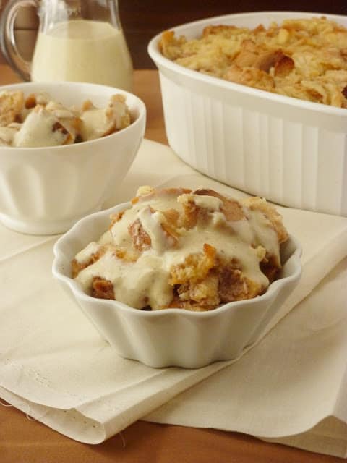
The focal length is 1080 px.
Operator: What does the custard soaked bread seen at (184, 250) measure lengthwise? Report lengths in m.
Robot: close to 0.106 metres
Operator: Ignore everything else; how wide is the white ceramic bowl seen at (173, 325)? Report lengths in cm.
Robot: 10.3 centimetres or so.
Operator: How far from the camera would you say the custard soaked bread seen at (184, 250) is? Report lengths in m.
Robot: Roughly 0.519 metres from the viewpoint.
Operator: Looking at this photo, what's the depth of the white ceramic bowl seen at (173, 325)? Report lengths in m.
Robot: It's 0.505 metres away.
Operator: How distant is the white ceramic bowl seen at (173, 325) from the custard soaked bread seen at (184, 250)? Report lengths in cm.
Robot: About 3.7 centimetres apart.
